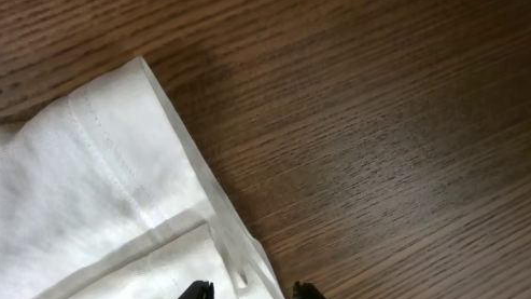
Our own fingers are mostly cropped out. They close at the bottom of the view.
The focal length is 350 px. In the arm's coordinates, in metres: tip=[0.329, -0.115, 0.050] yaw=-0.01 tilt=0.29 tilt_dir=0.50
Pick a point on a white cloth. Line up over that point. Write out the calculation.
White cloth: pixel (75, 219)
Going straight down, the gripper lands at: (220, 219)
Gap right in the picture ≈ -0.054 m
Gap up in the picture ≈ 0.004 m
Picture right, in the arm's axes = (cos(yaw), sin(yaw)) = (cos(-0.01), sin(-0.01)) = (1.000, -0.010)
Picture up, in the arm's axes = (-sin(yaw), cos(yaw)) = (0.010, 1.000)
Move = gap right · picture right + gap up · picture up = -0.054 · (1.000, -0.010) + 0.004 · (0.010, 1.000) = (-0.054, 0.005) m
New position = tip + move = (0.329, -0.115) + (-0.054, 0.005) = (0.275, -0.110) m
Length of the move = √((-0.054)² + 0.005²) = 0.054 m
Lined up to begin with (within 0.02 m)? 0.054 ≥ 0.02, so no
